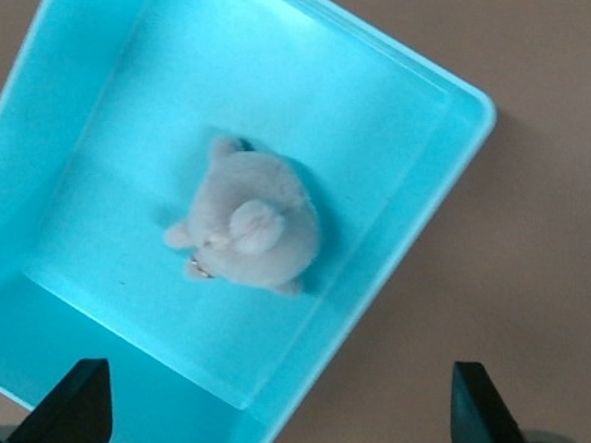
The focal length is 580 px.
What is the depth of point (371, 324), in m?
0.44
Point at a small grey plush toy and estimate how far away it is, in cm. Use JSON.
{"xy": [250, 228], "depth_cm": 34.7}
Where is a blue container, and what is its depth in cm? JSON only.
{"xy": [168, 42], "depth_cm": 41.2}
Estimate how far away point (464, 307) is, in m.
0.43
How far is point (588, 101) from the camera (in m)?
0.38
